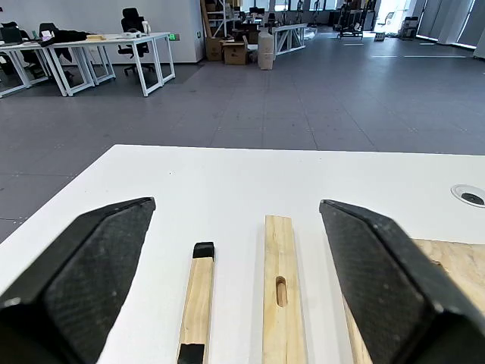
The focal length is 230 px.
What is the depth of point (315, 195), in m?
0.378
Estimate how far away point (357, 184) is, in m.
0.398
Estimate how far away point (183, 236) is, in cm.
31.7
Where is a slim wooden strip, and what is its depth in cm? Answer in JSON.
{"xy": [283, 333], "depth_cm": 20.4}
